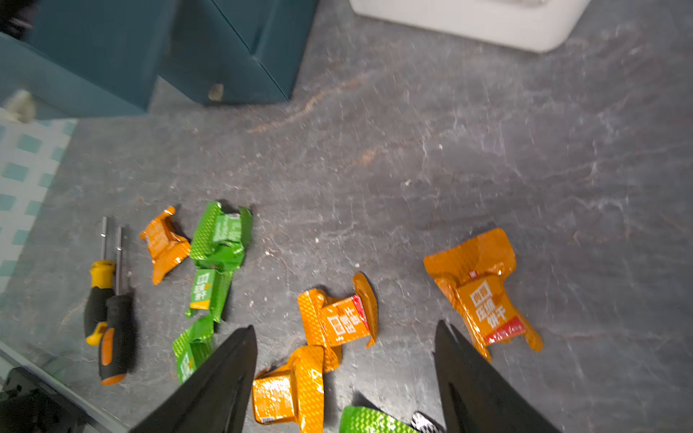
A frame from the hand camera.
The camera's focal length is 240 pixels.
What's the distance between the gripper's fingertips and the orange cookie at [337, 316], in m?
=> My estimate: 0.133 m.
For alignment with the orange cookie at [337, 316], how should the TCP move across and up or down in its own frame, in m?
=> You'd move 0.005 m left and 0.093 m down.
